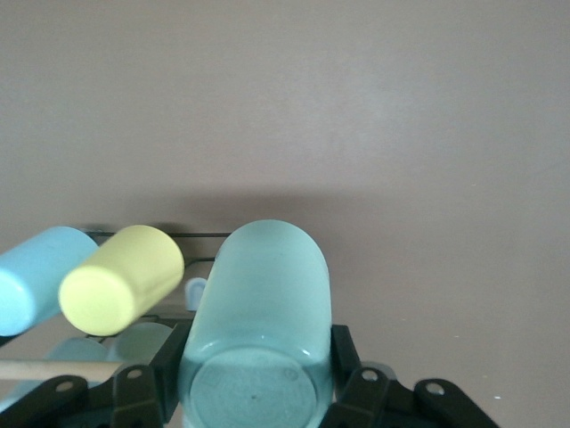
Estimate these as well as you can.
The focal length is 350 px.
[request] I need to know which is nearer the camera, the mint-green cup @ column 259, row 331 or the surface at column 9, row 186.
[reply] mint-green cup @ column 259, row 331
[request] From where the camera sits, does the surface at column 371, row 276 lie nearer than the surface at column 276, row 278? Yes or no?
[reply] No.
[request] Work out how far the surface at column 536, row 146 is from the camera's viewpoint. Give it in cm. Digits only.
[reply] 37.0
